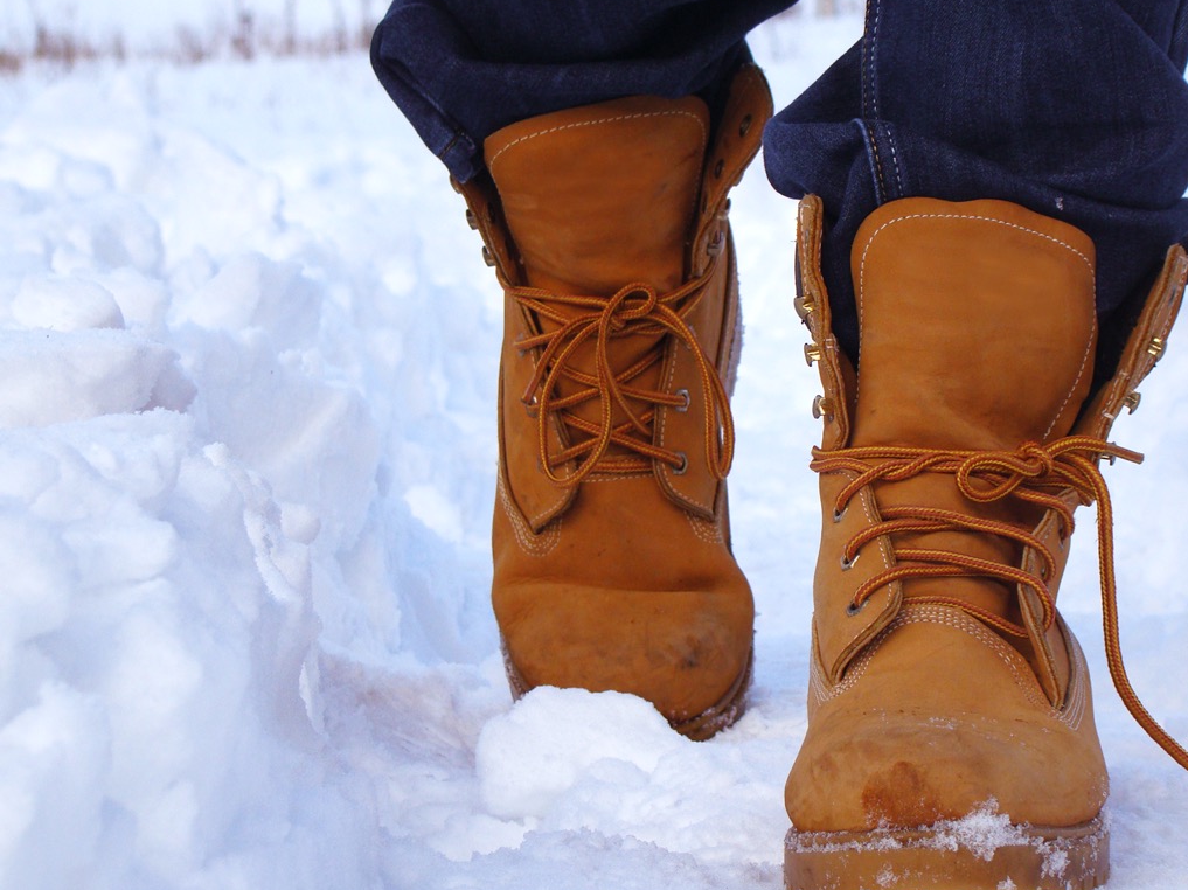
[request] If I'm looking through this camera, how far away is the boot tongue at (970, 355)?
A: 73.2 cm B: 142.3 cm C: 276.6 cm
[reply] A: 73.2 cm
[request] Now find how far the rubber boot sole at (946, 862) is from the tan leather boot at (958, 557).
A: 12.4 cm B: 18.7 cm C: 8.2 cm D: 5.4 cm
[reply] A: 12.4 cm
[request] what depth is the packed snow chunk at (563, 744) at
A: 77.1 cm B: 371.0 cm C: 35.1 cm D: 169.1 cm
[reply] A: 77.1 cm
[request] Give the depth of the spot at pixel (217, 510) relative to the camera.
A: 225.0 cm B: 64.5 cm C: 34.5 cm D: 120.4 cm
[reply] B: 64.5 cm
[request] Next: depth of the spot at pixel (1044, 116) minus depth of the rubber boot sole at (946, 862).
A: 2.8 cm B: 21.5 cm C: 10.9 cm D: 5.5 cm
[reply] C: 10.9 cm
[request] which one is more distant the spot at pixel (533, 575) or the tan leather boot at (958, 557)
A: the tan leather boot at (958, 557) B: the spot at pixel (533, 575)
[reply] B: the spot at pixel (533, 575)
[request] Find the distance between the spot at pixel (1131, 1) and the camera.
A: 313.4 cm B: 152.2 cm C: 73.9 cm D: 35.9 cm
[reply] C: 73.9 cm
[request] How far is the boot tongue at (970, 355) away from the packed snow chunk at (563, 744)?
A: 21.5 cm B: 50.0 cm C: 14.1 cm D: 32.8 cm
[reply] A: 21.5 cm
